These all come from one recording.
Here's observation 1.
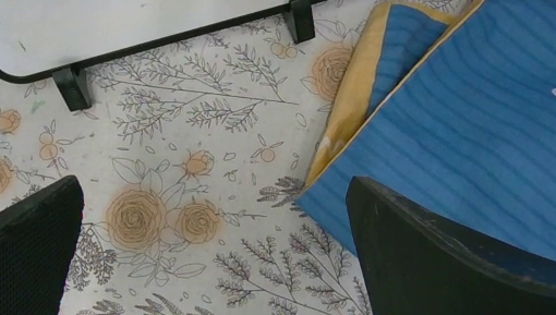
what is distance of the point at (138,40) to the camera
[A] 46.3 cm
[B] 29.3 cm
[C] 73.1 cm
B
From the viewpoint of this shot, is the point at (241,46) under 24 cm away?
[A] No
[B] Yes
A
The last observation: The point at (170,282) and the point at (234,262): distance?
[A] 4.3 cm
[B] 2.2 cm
A
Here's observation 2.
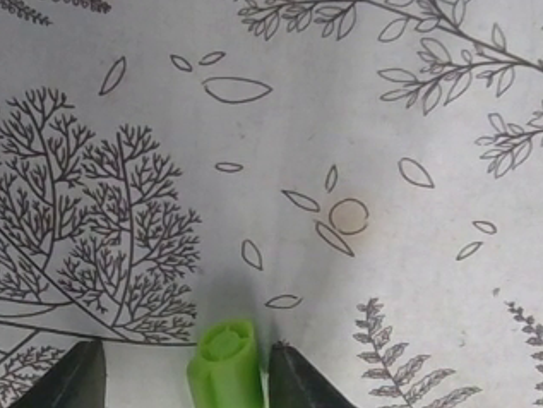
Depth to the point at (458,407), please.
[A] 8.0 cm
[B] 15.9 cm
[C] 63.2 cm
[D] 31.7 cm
B
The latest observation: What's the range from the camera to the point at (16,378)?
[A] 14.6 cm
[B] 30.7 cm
A
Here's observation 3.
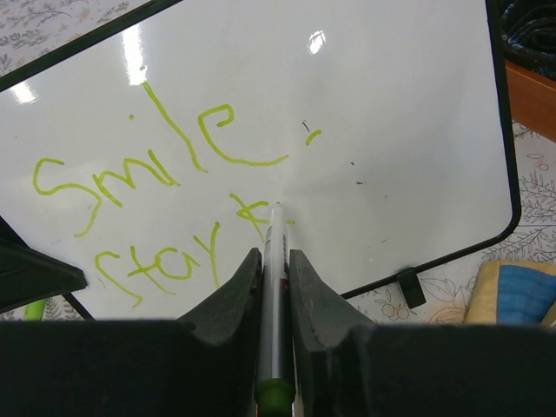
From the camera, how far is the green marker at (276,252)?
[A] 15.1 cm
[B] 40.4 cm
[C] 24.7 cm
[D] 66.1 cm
A
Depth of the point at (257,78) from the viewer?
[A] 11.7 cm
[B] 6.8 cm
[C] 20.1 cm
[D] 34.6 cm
C
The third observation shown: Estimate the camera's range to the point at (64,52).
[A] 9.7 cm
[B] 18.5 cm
B
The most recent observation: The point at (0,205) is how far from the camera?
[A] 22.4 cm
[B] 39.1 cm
A
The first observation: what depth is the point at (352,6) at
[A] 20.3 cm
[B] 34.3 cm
B
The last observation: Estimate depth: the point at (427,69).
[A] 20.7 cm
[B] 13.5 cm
A
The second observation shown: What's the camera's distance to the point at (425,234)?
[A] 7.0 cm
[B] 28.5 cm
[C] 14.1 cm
C
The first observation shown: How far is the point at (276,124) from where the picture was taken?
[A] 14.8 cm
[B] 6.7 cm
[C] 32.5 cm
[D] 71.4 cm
C
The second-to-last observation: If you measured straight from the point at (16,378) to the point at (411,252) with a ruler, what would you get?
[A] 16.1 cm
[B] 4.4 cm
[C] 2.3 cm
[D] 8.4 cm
D
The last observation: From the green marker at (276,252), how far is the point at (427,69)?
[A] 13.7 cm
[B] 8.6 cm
A
